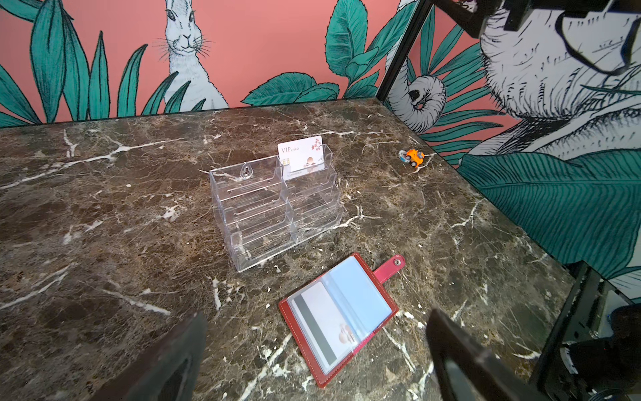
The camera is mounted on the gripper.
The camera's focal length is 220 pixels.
State the distance between the gripper fingertips and the rack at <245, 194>.
25.8 centimetres.
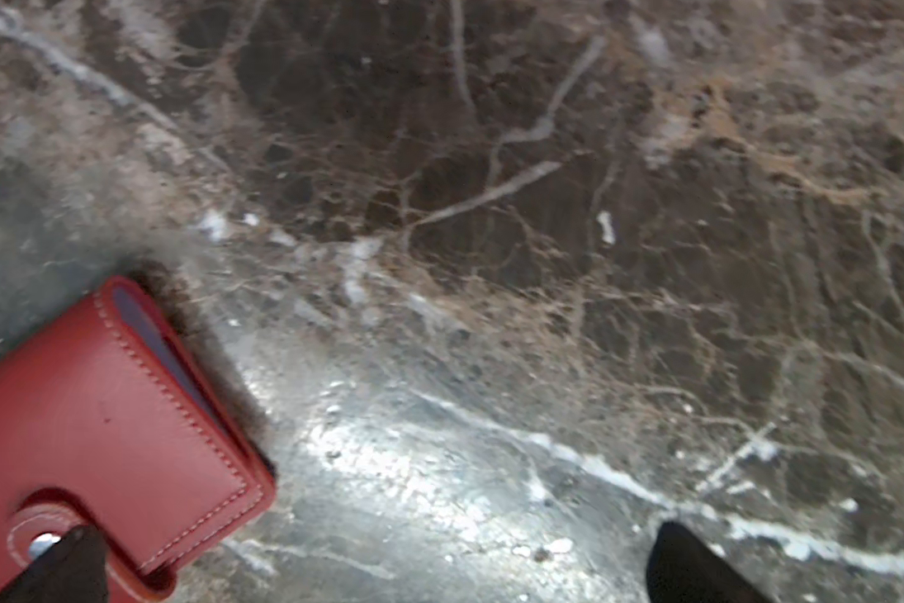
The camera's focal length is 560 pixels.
State the distance between the gripper fingertips and the red cover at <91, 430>.
9.6 centimetres.
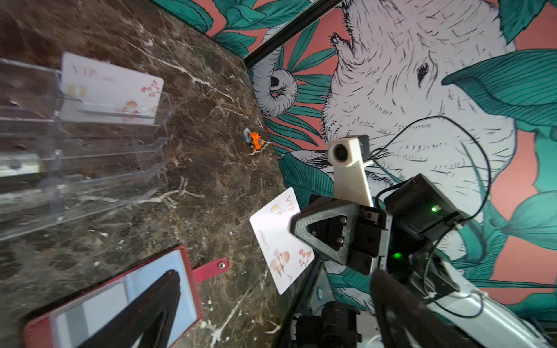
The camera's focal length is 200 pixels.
State the distance between the gripper fingertips and the card at <115, 90>.
22.3 centimetres.
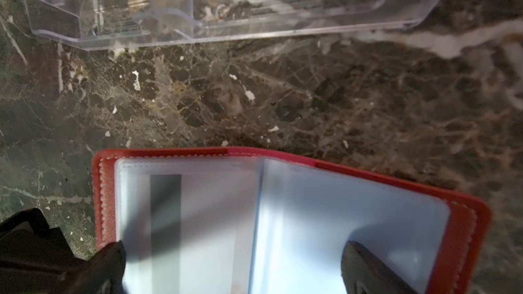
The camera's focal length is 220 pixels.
State the distance between the gripper fingertips and the red card holder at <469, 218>.
8.9 centimetres.
